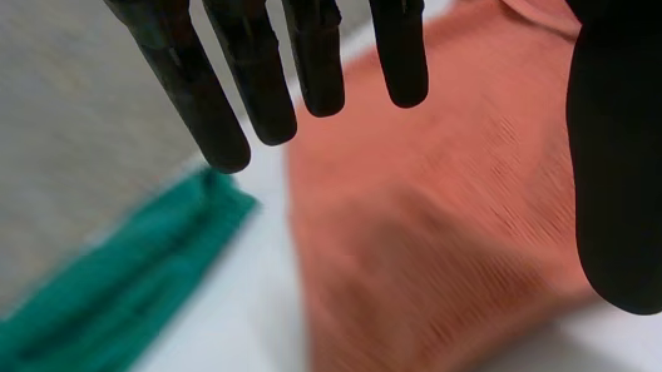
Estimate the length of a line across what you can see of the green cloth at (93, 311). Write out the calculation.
Real span ≈ 6.4 cm
Edge pixels: (54, 278), (143, 352)
Apparent span = √((143 - 54)² + (352 - 278)²) = 116 px
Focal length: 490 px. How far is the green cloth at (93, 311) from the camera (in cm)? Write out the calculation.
Depth = focal length × real span / apparent span = 490 × 6.4 / 116 = 27.0 cm
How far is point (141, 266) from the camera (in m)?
0.28
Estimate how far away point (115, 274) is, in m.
0.28
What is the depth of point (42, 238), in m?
0.55
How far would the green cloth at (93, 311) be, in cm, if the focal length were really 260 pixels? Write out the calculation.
Depth = focal length × real span / apparent span = 260 × 6.4 / 116 = 14.3 cm
